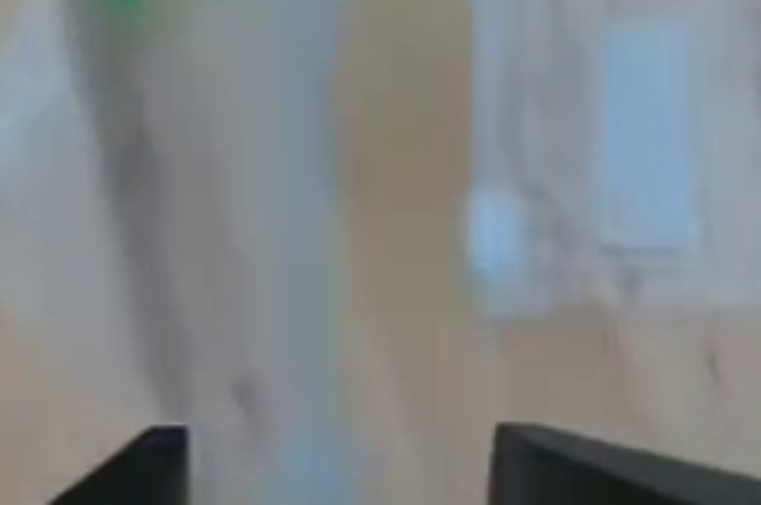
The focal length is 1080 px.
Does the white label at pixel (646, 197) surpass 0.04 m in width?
No

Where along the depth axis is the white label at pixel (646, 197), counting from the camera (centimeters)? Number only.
20.6

